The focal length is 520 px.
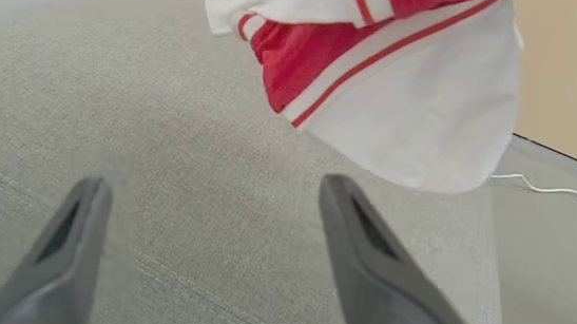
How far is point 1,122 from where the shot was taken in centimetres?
35.4

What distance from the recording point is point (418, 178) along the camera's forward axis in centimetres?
29.4

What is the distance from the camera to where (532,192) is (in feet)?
4.646

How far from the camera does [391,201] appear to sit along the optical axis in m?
0.426

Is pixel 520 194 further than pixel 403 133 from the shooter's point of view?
Yes

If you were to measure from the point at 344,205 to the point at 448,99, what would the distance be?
192 millimetres

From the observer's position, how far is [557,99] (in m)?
1.595

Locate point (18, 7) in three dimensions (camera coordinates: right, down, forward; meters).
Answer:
(-0.372, -0.215, 0.659)

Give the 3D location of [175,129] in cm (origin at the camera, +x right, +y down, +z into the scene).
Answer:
(-8.9, -2.6, 40.0)

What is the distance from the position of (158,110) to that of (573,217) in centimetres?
125.8

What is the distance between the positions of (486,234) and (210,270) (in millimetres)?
270

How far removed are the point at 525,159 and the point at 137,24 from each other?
4.380 feet

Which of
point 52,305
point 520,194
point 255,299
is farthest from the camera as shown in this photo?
point 520,194

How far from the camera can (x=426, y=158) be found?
289mm

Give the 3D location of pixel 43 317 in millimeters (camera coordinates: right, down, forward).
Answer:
(-37, 24, 74)

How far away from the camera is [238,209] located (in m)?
0.364

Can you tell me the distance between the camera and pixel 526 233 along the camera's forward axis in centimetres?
124.8

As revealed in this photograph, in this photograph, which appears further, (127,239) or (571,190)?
(571,190)

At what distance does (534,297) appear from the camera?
1058 millimetres

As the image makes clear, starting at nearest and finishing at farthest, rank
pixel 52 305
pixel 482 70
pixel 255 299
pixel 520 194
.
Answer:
pixel 52 305
pixel 482 70
pixel 255 299
pixel 520 194

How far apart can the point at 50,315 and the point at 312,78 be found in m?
0.207

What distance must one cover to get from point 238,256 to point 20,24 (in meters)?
0.325

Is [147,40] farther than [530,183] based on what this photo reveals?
No
